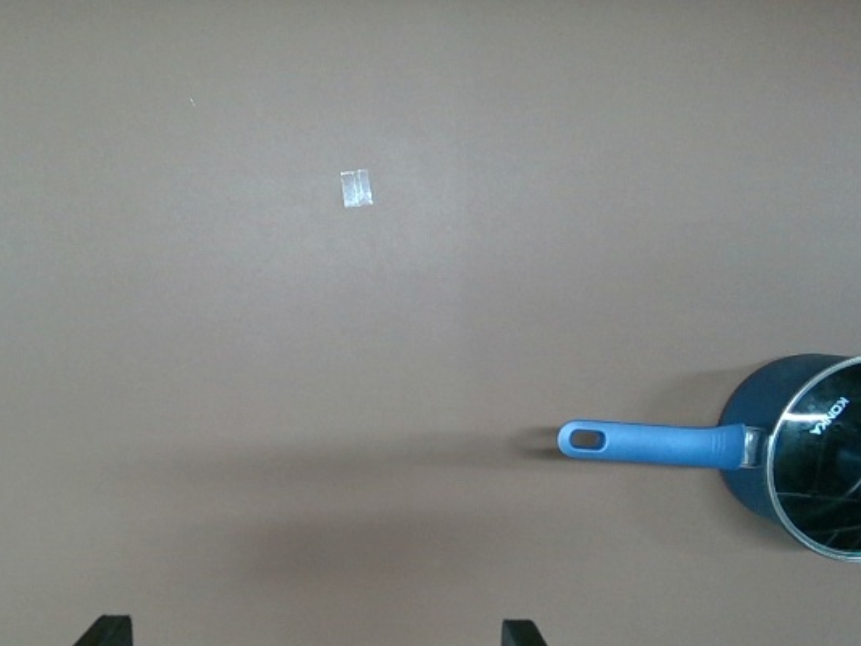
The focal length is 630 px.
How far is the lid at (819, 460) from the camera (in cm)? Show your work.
Actual size ≈ 14.5 cm
Opposite edges: (819, 375), (819, 551)
Apparent size = 551 - 375 = 176 px
Distance from the camera = focal length · actual size / apparent size = 630 · 14.5 / 176 = 51.9 cm
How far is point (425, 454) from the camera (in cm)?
58.4
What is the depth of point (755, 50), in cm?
53.3
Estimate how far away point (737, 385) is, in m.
0.576
